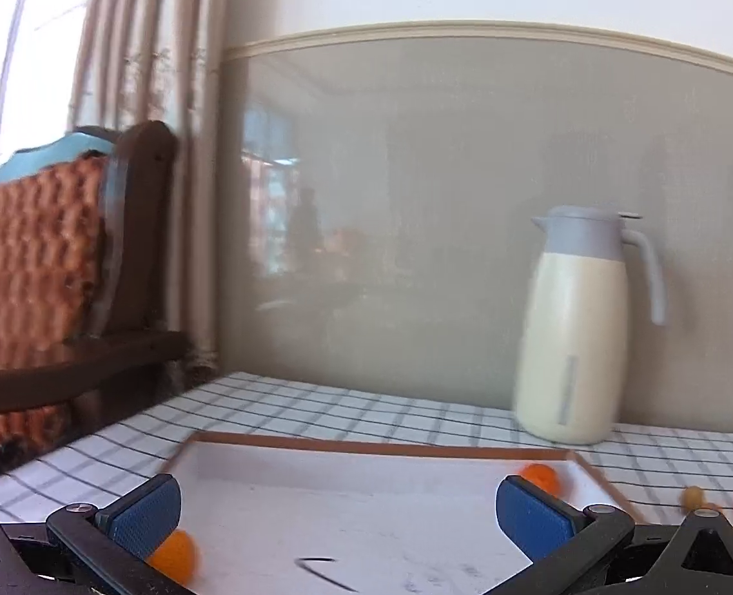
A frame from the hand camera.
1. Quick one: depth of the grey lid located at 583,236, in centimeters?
I'd estimate 50.1 centimeters.
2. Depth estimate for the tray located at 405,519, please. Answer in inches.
It's 13.2 inches away.
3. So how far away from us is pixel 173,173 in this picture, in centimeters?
Roughly 71.8 centimeters.
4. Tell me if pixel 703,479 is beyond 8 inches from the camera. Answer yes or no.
Yes
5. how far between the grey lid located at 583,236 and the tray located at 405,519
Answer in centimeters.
The distance is about 36.0 centimeters.
